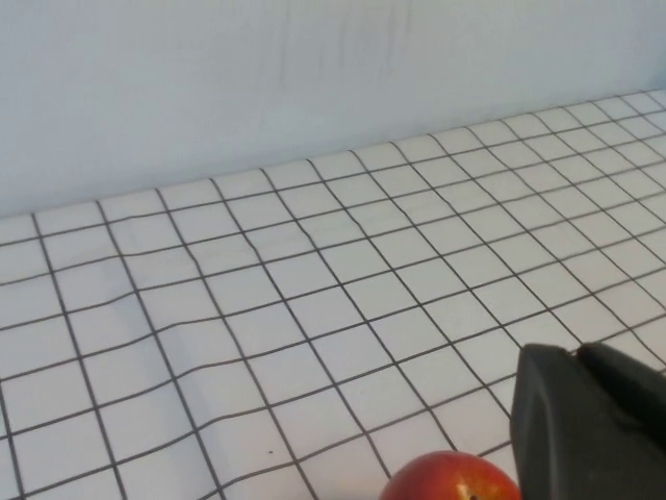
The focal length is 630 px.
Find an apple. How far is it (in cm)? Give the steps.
Location: (450, 478)
Opposite edges: (393, 475), (507, 475)
Size in the image = 507 - 393 = 114 px
True size ≈ 5.6 cm
Depth = focal length · true size / size in the image = 630 · 5.6 / 114 = 30.9 cm
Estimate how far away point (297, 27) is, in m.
0.504
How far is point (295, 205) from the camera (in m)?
0.543
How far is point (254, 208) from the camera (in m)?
0.533
